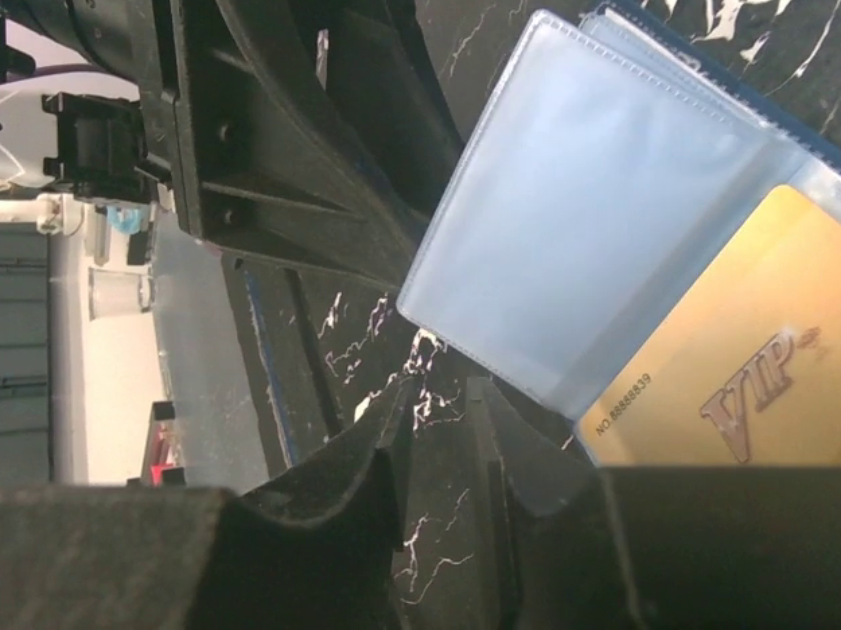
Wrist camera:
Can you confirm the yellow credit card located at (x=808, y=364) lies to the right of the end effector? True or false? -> true
